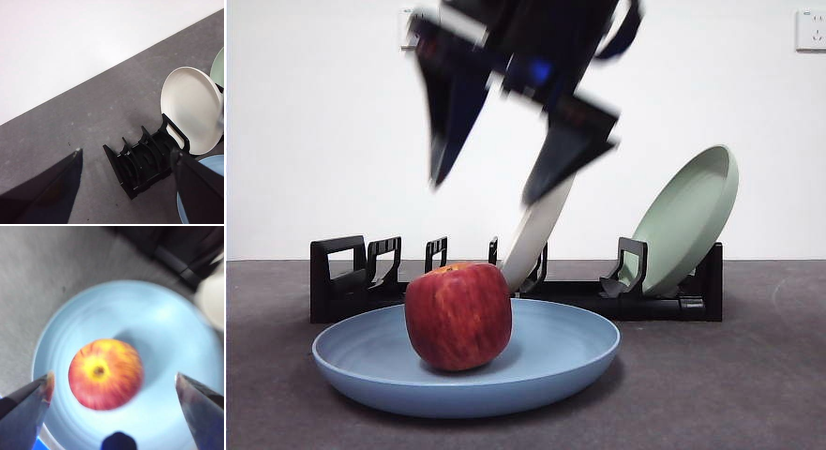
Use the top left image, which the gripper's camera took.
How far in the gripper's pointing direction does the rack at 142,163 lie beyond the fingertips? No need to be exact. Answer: Approximately 34 cm.
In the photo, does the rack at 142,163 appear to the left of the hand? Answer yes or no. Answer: No.
